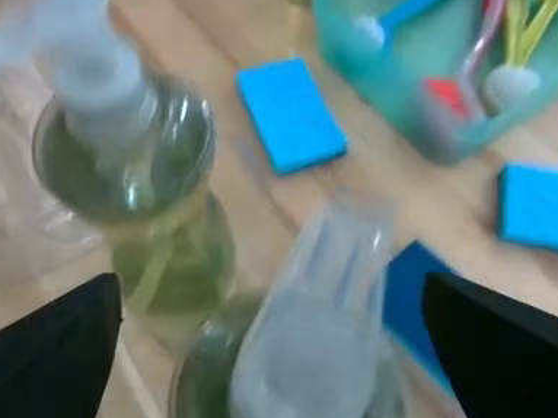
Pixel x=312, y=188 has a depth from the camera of 37.4 cm.
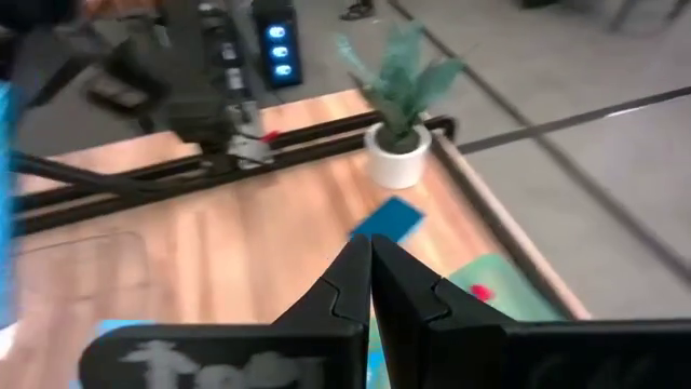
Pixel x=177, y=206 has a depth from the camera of 57.7 cm.
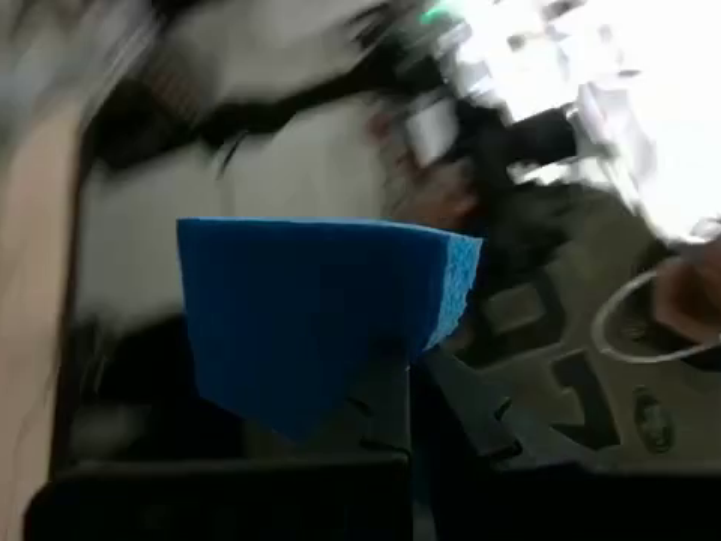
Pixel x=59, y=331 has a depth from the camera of 51.0 cm.
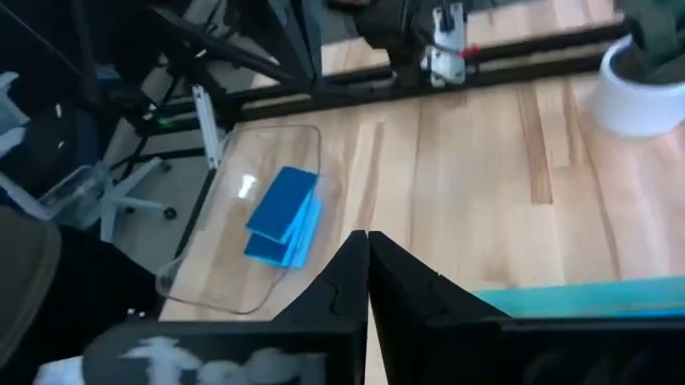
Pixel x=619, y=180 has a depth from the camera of 38.9 cm.
